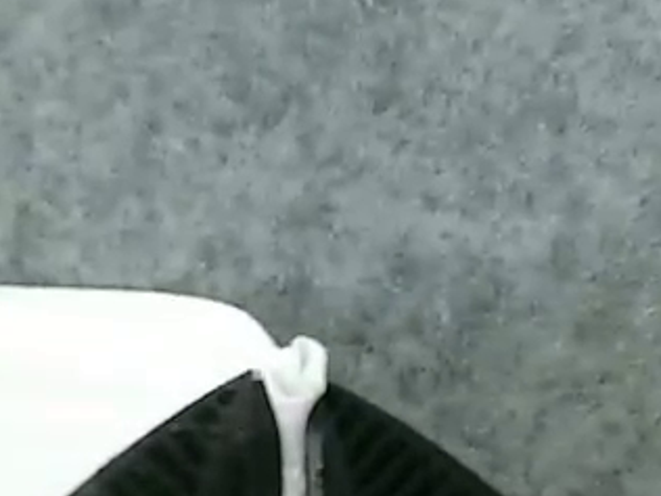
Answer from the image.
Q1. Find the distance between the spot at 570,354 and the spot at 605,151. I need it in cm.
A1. The distance is about 3.0 cm.

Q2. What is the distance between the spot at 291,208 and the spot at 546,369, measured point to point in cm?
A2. roughly 4.4 cm

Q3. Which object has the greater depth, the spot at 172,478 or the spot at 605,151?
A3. The spot at 605,151 lies farther out.

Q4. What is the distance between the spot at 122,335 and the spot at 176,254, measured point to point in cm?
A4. Looks like 1.3 cm.

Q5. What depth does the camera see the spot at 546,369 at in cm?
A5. About 13.8 cm from the camera.

